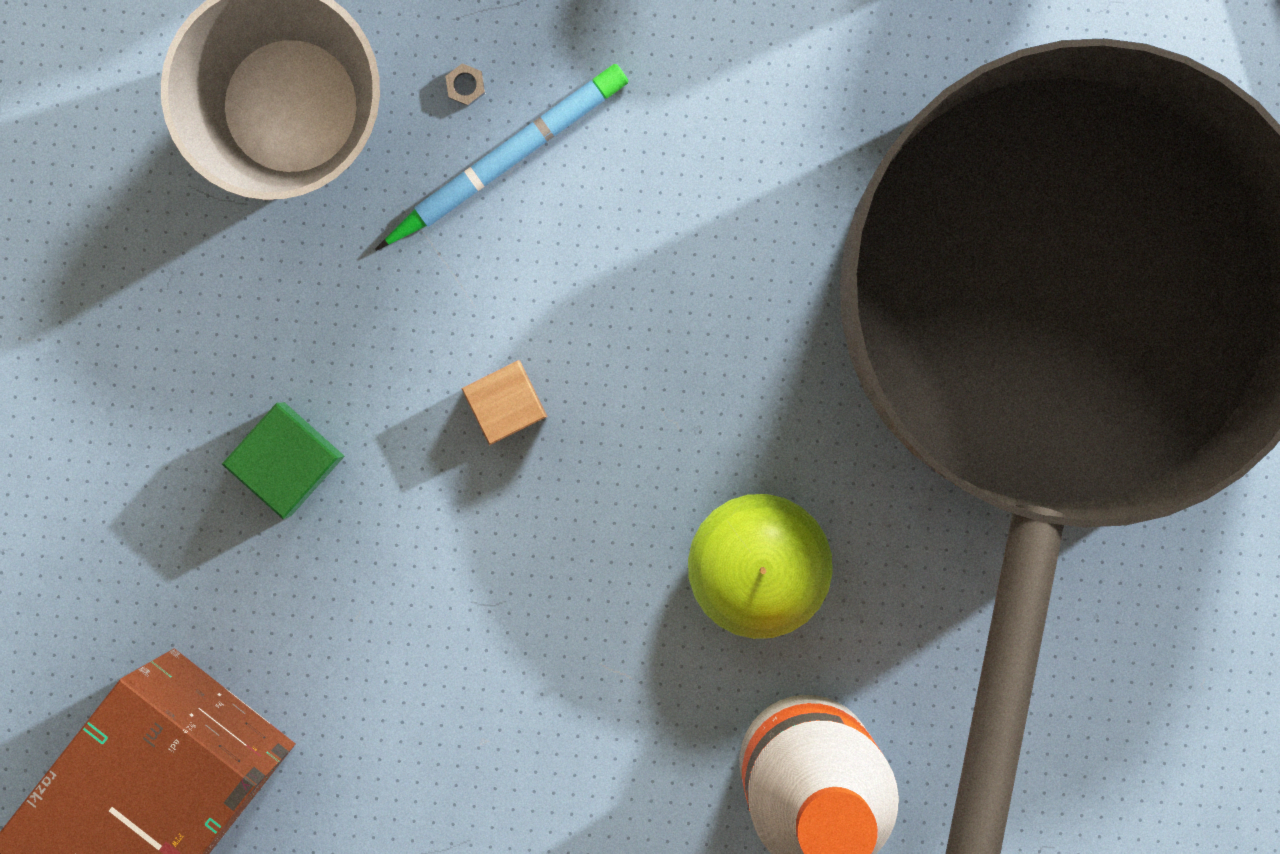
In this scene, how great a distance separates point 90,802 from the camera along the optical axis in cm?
132.3

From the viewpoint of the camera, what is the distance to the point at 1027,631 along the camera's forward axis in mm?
1355

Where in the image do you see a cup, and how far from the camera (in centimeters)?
[270,94], 147.1 centimeters

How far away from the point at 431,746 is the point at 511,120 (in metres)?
0.280

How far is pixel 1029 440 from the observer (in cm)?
147.2

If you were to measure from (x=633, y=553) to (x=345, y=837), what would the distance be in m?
0.180

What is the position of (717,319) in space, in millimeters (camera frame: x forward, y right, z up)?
(1476, 34, 48)

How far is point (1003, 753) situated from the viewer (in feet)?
4.415

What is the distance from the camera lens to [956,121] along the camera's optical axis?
57.90 inches

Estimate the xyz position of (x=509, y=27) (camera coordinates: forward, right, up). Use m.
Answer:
(1.474, -0.058, 0.177)

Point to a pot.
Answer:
(1069, 321)

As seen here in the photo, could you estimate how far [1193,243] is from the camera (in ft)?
4.827

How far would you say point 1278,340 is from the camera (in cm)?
144.6

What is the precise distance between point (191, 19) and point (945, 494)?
1.278 ft

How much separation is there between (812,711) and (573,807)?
137mm

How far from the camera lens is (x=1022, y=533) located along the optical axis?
136.3 cm
